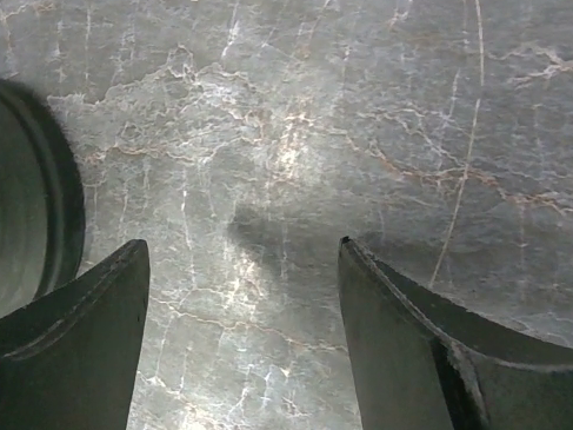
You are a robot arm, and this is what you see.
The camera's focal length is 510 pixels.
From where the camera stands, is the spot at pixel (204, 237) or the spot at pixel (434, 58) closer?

The spot at pixel (434, 58).

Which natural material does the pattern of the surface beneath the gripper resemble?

Marble

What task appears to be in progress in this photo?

Possibly approaching a round object

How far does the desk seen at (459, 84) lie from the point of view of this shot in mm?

Roughly 140 mm.

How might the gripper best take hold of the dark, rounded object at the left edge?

Move left, then grasp its rim

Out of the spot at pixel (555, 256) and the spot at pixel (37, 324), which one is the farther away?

The spot at pixel (555, 256).

